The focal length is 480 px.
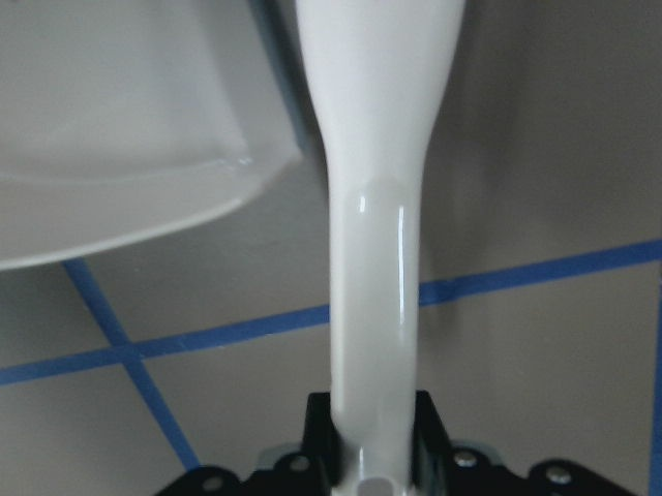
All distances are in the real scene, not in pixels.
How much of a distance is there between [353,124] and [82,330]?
17.4 centimetres

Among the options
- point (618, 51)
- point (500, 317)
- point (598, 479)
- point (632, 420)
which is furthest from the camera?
point (632, 420)

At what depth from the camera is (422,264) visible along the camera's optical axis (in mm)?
197

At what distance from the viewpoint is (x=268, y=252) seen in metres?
0.198

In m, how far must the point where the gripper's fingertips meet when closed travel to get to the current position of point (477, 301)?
0.075

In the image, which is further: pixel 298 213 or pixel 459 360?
pixel 459 360

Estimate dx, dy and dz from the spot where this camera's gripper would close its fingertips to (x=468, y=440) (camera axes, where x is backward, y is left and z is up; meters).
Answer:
(-0.081, -0.056, -0.038)

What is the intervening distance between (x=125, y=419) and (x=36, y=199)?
123mm

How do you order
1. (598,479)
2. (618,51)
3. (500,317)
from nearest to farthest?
(598,479) → (618,51) → (500,317)

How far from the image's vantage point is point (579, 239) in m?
0.188

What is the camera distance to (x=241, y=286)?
0.207m

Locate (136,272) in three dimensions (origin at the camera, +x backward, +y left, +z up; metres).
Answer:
(-0.206, 0.084, -0.010)

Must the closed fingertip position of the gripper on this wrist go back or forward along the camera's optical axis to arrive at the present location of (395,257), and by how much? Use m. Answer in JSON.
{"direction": "back", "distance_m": 0.035}

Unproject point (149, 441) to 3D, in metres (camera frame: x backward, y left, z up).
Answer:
(-0.257, 0.098, -0.103)

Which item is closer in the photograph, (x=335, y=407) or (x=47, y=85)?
(x=335, y=407)

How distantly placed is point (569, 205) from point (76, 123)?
0.612 ft

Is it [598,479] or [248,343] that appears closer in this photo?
[598,479]

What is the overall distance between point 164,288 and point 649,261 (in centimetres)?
20.1

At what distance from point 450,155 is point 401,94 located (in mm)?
63

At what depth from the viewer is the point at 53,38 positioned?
16.3cm

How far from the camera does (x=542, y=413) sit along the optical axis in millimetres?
233

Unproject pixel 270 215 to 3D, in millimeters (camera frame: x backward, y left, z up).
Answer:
(-190, 25, 14)

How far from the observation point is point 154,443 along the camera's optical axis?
0.258 meters

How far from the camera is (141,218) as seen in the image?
0.632 ft

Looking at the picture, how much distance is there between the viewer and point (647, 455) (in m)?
0.243

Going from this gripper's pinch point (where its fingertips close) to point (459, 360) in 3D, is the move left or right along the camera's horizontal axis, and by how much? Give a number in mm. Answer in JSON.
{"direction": "right", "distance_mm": 46}

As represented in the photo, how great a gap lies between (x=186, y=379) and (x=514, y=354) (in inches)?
6.12
